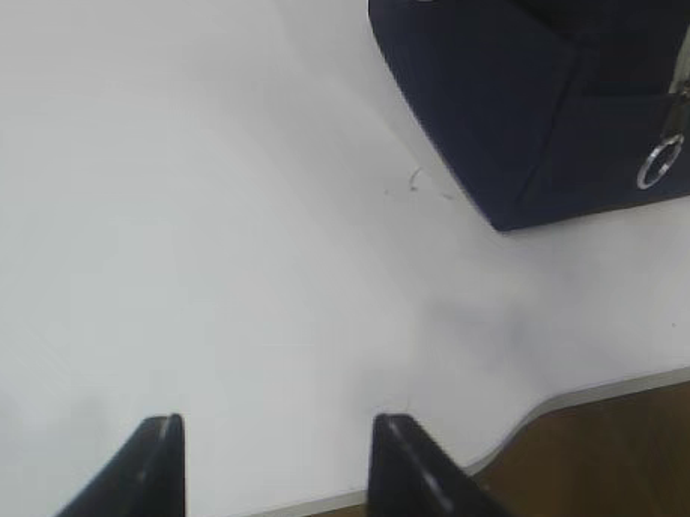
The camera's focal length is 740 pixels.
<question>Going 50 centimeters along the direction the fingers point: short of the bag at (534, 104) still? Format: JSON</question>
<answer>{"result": false}</answer>
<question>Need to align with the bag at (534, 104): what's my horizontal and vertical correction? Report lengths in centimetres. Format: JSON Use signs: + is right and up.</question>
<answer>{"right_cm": 12.1, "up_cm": 2.5}</answer>
